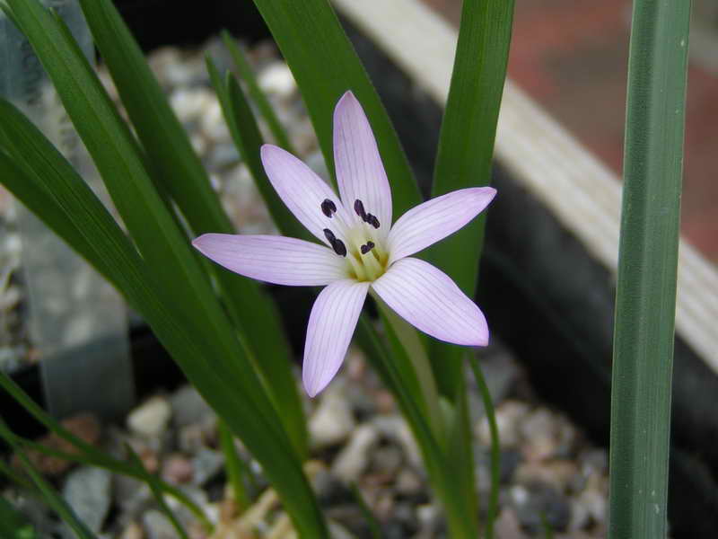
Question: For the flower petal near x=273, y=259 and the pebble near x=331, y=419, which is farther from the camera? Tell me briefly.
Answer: The pebble, it's more distant.

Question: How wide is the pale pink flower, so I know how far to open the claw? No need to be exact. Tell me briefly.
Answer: About 32mm.

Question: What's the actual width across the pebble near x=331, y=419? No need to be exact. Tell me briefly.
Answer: 8mm or so.

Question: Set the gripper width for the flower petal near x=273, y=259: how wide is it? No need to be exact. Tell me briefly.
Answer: I'd put it at 5mm.

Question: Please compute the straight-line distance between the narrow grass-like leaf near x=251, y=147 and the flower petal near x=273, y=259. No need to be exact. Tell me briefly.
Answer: Approximately 35mm.

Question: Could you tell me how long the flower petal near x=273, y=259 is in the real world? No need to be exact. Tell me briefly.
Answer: close to 17mm

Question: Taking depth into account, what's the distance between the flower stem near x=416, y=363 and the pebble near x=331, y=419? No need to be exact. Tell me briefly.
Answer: Somewhere around 74mm.

